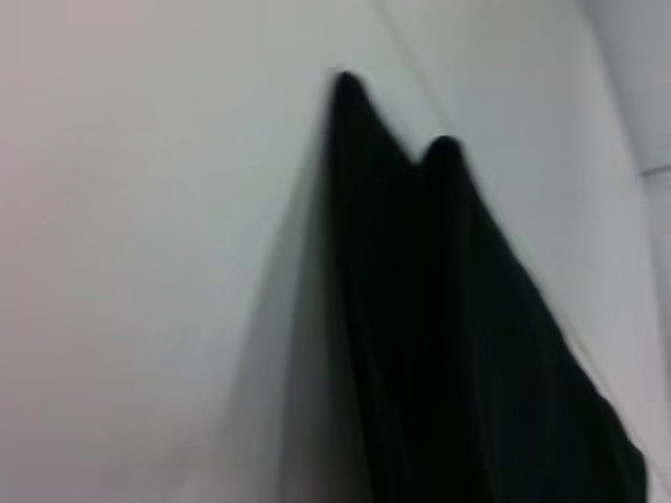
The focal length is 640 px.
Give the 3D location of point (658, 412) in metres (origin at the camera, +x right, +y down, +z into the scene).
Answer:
(0.422, 0.202, 0.823)

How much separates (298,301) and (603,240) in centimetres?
59.4

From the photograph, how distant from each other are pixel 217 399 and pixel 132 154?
7.4 centimetres

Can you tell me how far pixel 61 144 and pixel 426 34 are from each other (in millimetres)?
270

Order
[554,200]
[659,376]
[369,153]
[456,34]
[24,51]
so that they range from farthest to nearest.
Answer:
[659,376] → [554,200] → [456,34] → [369,153] → [24,51]

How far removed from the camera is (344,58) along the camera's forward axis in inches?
11.45

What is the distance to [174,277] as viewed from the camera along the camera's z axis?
7.13 inches

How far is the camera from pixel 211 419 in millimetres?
182

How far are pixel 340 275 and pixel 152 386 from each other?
0.102 metres

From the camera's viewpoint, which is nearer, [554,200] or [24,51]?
[24,51]

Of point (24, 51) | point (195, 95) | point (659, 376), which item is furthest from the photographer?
point (659, 376)

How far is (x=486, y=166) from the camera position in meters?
0.427

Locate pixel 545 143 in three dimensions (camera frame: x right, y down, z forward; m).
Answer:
(0.195, -0.100, 0.577)

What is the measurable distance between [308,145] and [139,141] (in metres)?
0.086

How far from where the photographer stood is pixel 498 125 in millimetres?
464

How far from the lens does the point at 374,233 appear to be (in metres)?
0.276

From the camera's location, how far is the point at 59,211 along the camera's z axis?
0.507 feet

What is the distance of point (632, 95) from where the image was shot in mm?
1021

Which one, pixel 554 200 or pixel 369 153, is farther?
pixel 554 200

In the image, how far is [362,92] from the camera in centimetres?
29.1

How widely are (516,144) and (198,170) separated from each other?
0.357 metres

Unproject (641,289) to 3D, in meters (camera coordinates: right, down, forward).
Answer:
(0.436, 0.049, 0.900)
